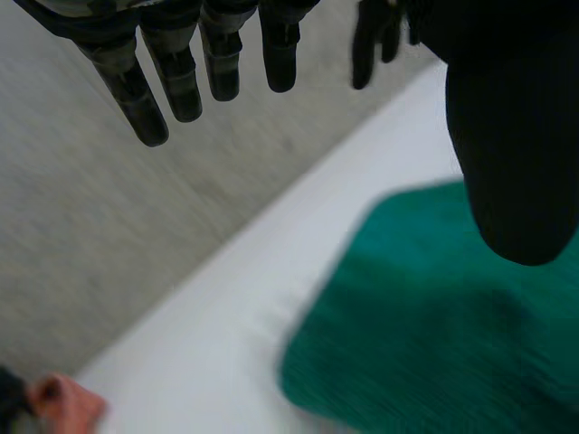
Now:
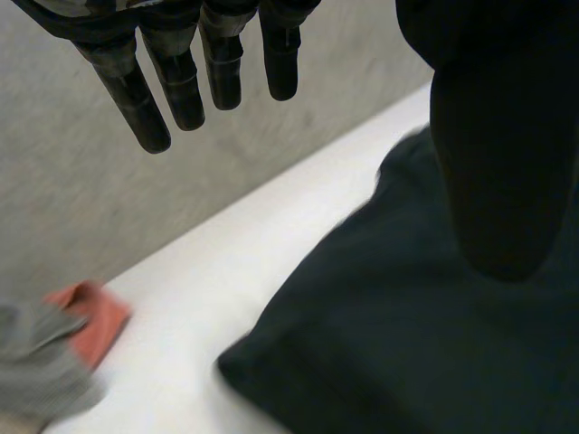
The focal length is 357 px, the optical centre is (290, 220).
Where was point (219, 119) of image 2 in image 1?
[190, 162]
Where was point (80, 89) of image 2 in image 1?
[33, 157]
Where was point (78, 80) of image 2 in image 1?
[30, 149]
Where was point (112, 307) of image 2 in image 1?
[79, 403]
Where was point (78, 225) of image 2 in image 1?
[52, 302]
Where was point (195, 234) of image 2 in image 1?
[183, 290]
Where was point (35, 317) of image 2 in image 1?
out of view
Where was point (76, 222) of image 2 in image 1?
[50, 300]
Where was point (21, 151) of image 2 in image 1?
out of view
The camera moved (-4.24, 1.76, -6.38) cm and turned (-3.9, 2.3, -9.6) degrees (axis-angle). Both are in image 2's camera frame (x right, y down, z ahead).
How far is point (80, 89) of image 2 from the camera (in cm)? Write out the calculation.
Same point in image 1: (33, 157)
Lens distortion: small
Without the rotation = (33, 157) rotated by (3.9, -2.3, 9.6) degrees = (23, 84)
Parallax in x = 23 - 80 = -57 px
Pixels from centre = 23 - 290 = -267 px
Depth = (focal length * move right - pixels from centre * move ahead) / parallax = (357 * (-4.24) - (-267) * (-6.38)) / (-57) = (-1513.68 - 1703.46) / (-57) = -3217.14 / (-57) = 56.4 cm
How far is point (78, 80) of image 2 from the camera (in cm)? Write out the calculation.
Same point in image 1: (30, 149)
Lens distortion: small
Without the rotation = (30, 149) rotated by (3.9, -2.3, 9.6) degrees = (20, 75)
Parallax in x = 20 - 78 = -58 px
Pixels from centre = 20 - 290 = -270 px
Depth = (focal length * move right - pixels from centre * move ahead) / parallax = (357 * (-4.24) - (-270) * (-6.38)) / (-58) = (-1513.68 - 1722.6) / (-58) = -3236.28 / (-58) = 55.8 cm
